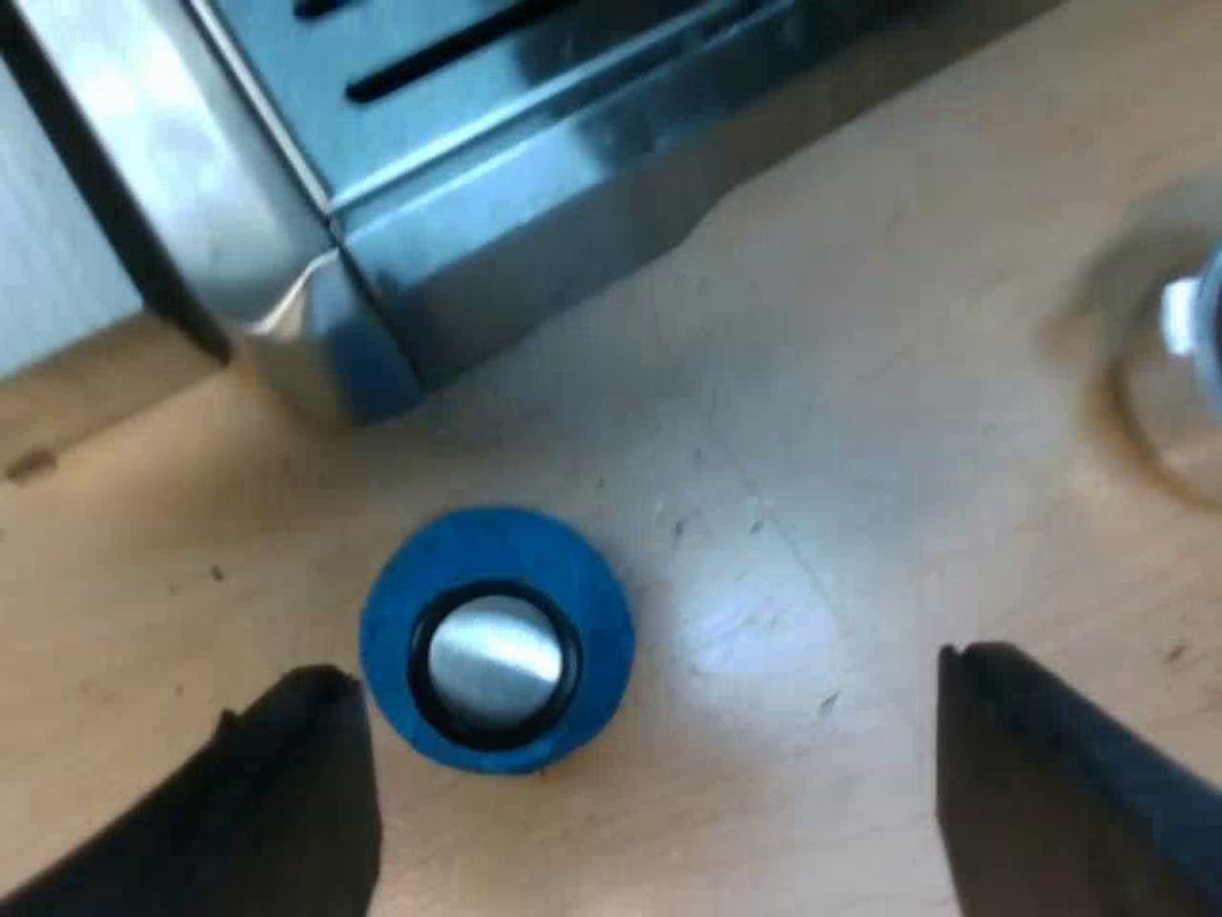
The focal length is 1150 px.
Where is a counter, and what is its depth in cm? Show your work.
Position in the image: (821, 440)
Edges: (62, 458), (1096, 458)
Size in the image = 1096 - 62 = 1034 px
Physical size ≈ 22.0 cm
Depth = focal length · physical size / size in the image = 1150 · 22.0 / 1034 = 24.5 cm
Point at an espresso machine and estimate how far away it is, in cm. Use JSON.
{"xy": [478, 191], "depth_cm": 19.8}
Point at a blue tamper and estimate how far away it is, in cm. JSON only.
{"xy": [497, 640], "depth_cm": 21.3}
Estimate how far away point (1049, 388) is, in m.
0.262
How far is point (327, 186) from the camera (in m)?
0.194
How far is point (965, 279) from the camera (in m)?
0.265
